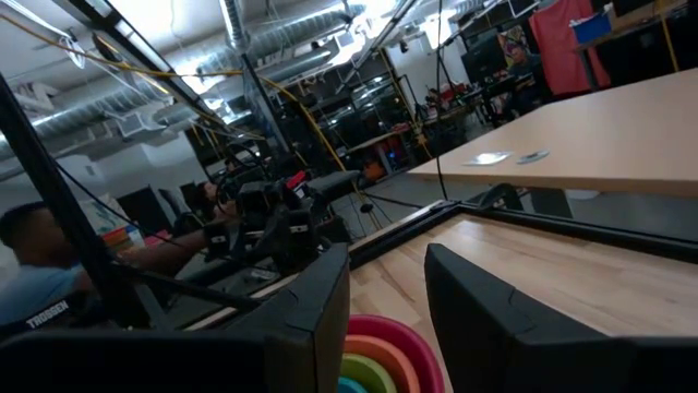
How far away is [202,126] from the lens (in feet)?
16.677

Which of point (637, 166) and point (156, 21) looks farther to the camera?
point (156, 21)

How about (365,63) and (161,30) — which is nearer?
(161,30)

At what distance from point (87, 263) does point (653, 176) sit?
0.970 m

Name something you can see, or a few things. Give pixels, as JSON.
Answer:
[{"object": "person", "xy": [44, 274]}]

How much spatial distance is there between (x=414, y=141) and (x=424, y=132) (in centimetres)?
19.0

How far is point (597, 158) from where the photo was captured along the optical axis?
706 millimetres

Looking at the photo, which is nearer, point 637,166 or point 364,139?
point 637,166

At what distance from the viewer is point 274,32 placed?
4482mm

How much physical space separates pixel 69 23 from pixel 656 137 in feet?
14.074

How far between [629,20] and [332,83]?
148.51 inches

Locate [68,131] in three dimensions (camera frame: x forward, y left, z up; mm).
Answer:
(4416, 3544, 843)

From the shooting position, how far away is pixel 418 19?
18.602 ft

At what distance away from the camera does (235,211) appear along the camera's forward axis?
2.043 feet

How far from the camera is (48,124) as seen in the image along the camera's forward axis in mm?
4090

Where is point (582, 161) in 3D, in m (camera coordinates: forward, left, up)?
(0.739, -0.488, 0.079)

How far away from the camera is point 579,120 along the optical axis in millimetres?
1096

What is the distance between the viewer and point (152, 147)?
16.256 ft
